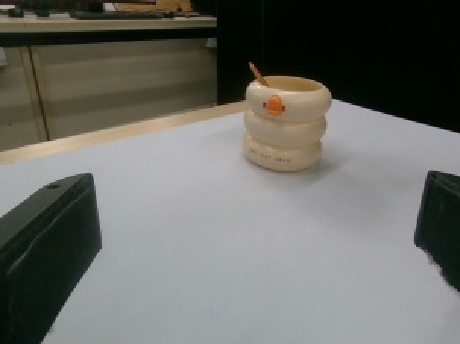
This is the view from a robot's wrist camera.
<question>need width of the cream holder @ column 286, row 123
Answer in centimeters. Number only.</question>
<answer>9</answer>
